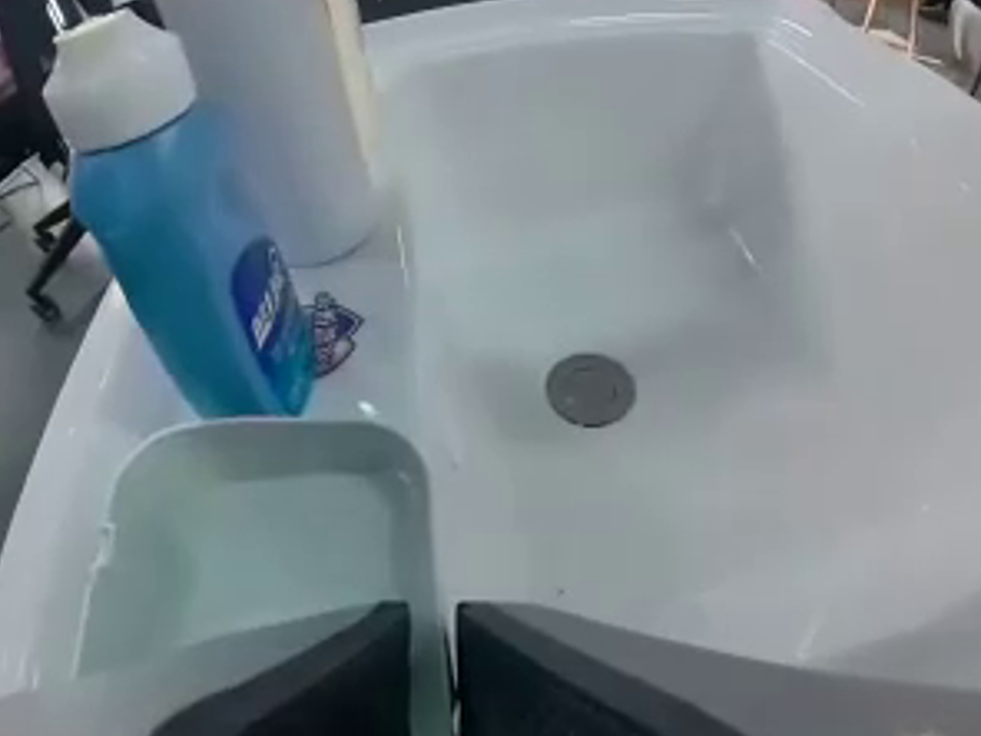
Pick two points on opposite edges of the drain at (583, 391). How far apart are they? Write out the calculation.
True span ≈ 6.2 cm
Edge pixels: (545, 391), (634, 391)
Apparent span = 634 - 545 = 89 px
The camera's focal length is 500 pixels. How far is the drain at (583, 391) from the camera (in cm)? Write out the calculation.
Depth = focal length · true span / apparent span = 500 · 6.2 / 89 = 34.8 cm
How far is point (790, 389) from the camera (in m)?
0.30
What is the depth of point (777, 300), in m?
0.34
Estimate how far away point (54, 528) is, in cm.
10.7
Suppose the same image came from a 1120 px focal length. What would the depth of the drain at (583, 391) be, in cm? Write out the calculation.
Depth = focal length · true span / apparent span = 1120 · 6.2 / 89 = 78.0 cm
